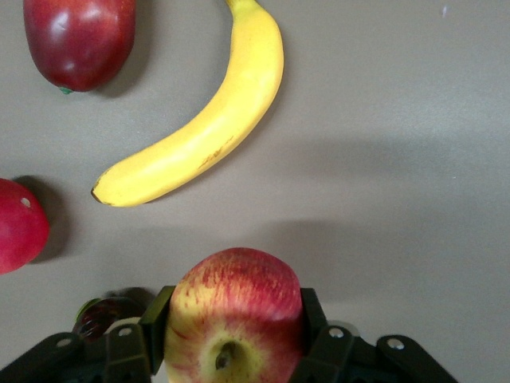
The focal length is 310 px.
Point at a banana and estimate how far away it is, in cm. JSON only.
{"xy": [147, 175], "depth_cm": 21.6}
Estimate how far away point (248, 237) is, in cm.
25.6
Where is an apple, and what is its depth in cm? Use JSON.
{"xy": [236, 326], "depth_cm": 12.3}
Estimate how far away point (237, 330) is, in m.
0.123
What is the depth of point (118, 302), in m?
0.240
